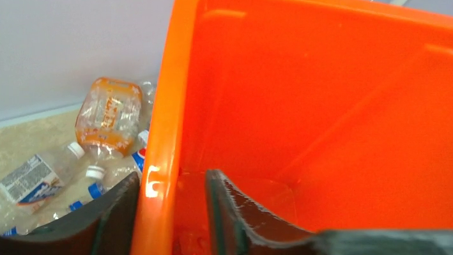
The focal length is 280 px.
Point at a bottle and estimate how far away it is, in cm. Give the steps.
Position in the image: (2, 206)
Endpoints: (13, 171), (38, 208)
Size in the image = sqrt((38 - 13)**2 + (208 - 171)**2) = 45 px
Actual size ~ 7.0 cm
Distance from the camera = focal length * actual size / size in the image = 280 * 7.0 / 45 = 43.6 cm
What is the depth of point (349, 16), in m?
0.187
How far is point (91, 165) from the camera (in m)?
0.487
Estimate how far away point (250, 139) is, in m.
0.317
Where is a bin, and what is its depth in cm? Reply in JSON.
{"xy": [307, 96], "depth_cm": 25.4}
